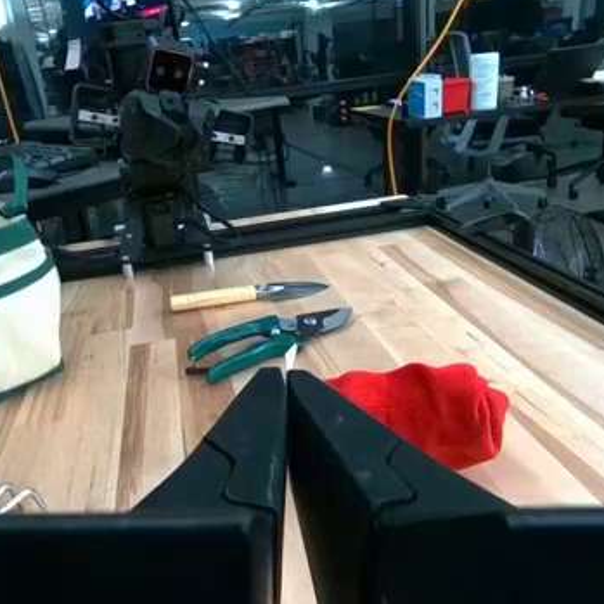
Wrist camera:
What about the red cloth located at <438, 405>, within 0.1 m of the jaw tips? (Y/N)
N
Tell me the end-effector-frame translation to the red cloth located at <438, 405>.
0.104 m right, 0.115 m down and 0.181 m forward
